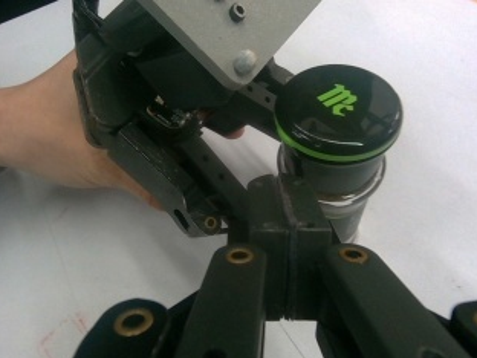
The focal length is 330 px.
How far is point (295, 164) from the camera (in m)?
0.095
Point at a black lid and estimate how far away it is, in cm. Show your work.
Location: (337, 103)
Edges: (275, 113), (401, 113)
Apparent size = 401 - 275 = 126 px
True size ~ 3.9 cm
Depth = focal length * true size / apparent size = 330 * 3.9 / 126 = 10.2 cm
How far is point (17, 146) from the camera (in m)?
0.162
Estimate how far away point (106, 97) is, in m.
0.114
